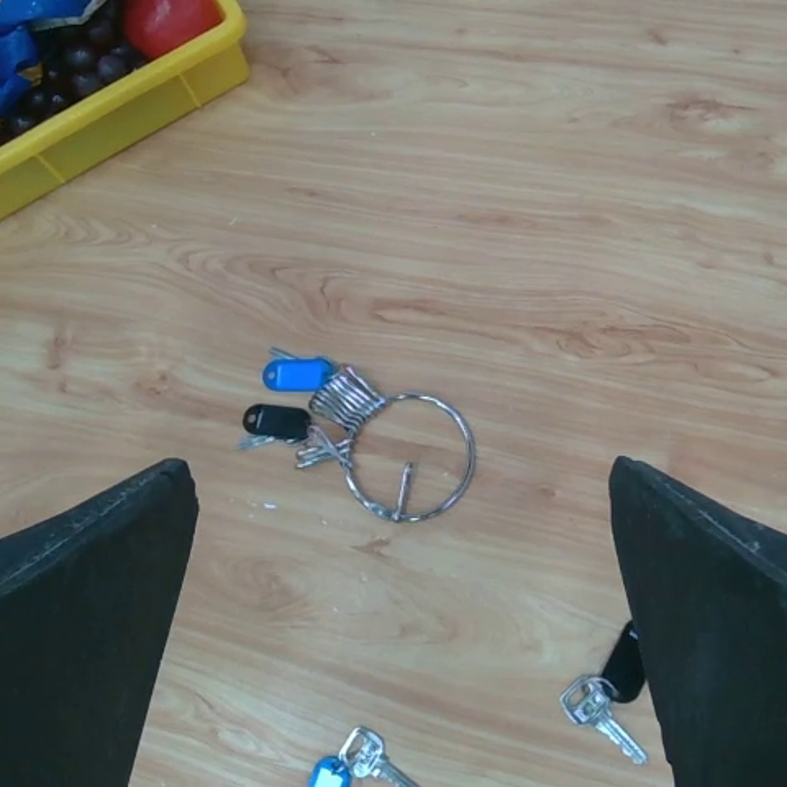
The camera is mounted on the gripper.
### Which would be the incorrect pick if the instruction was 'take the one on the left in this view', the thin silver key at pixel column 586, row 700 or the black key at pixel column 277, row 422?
The thin silver key

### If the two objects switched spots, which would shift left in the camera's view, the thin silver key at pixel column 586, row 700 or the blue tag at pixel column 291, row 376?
The thin silver key

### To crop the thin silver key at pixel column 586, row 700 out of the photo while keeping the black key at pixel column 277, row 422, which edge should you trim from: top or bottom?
Bottom

